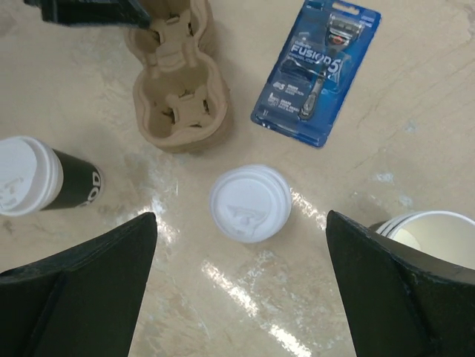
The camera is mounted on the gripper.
Need depth of the brown pulp cup carrier at pixel [179, 89] from the camera. Report lengths in inches. Roughly is fine. Reply in plain English.
Answer:
Close to 14 inches.
Need depth of the takeout coffee at pixel [30, 182] from the camera. Report lengths in inches. Roughly is fine. Reply in plain English.
Answer:
Close to 12 inches.
Need depth of the loose white lid at pixel [250, 203] from the camera. Report lengths in inches. Roughly is fine. Reply in plain English.
Answer:
Close to 14 inches.
Is the loose white lid at pixel [250, 203] small enough across to fit a 2 inches opening? True or false?
Answer:
False
